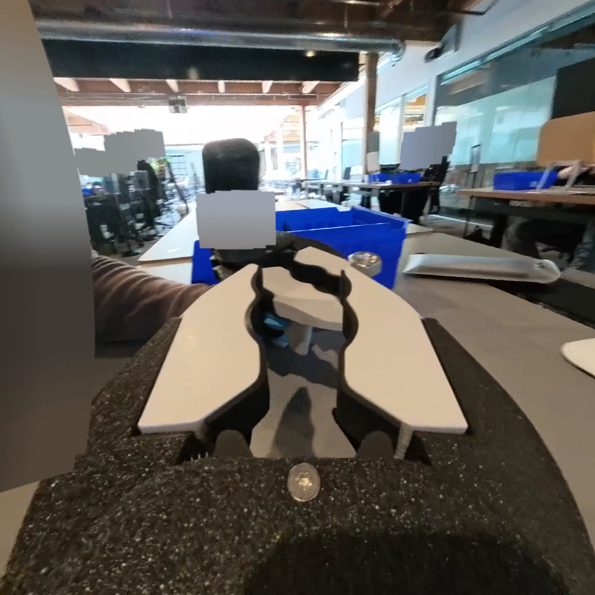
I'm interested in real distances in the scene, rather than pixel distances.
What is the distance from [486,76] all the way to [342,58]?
2256mm

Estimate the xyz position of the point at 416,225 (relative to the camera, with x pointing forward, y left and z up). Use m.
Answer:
(0.825, -0.359, 0.218)

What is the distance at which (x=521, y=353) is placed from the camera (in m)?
0.263

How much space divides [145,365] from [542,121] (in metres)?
5.111

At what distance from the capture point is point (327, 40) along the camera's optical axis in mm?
3960

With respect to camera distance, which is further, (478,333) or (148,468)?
(478,333)

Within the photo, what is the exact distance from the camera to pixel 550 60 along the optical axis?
3.229m

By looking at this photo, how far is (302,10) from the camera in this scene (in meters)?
3.810

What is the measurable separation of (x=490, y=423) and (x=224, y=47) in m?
5.793

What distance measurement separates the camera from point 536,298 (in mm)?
362

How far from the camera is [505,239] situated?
208.1cm

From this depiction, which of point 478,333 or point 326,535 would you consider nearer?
point 326,535

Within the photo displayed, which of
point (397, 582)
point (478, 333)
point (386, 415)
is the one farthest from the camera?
point (478, 333)

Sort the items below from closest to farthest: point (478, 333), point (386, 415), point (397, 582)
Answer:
point (397, 582) < point (386, 415) < point (478, 333)

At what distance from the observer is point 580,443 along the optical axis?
0.178 meters

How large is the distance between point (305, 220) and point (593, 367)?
0.442 metres

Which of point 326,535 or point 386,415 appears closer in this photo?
point 326,535

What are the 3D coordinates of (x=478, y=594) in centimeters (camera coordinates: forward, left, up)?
(3.8, -2.4, -4.0)

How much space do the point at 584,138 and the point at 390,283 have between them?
176.1cm

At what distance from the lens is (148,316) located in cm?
30.3

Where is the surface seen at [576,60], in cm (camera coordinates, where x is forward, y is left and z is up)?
(303.3, -319.6, 272.7)

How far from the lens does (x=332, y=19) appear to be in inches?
158.06

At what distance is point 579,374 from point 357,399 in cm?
28.1
